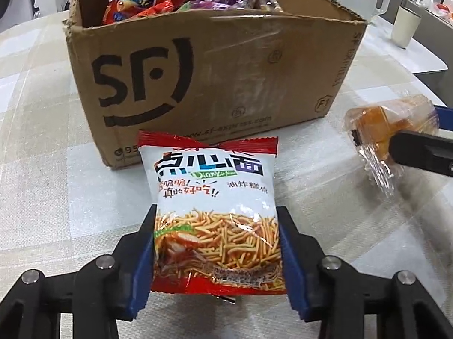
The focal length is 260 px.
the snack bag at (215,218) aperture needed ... 5 centimeters.
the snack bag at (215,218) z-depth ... 10 centimeters.
